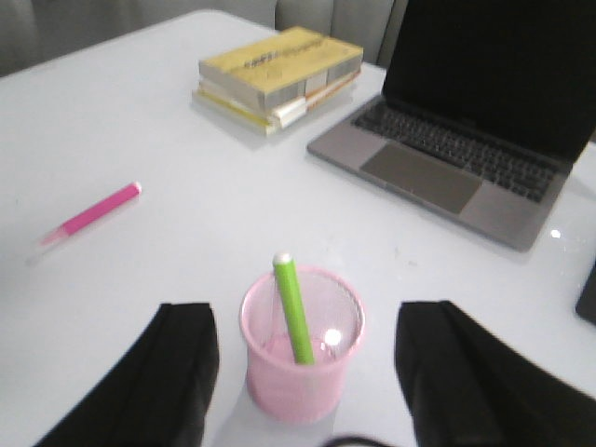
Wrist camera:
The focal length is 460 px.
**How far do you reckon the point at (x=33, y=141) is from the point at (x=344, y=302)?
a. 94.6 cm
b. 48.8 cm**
b

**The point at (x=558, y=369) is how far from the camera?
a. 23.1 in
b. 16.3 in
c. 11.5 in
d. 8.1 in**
b

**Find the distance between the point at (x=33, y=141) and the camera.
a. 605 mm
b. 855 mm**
a

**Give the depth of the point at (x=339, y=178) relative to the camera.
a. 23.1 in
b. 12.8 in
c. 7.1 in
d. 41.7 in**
a

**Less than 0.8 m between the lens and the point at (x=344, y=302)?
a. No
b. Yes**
b

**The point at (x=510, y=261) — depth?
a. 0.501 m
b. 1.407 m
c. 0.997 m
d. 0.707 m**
a

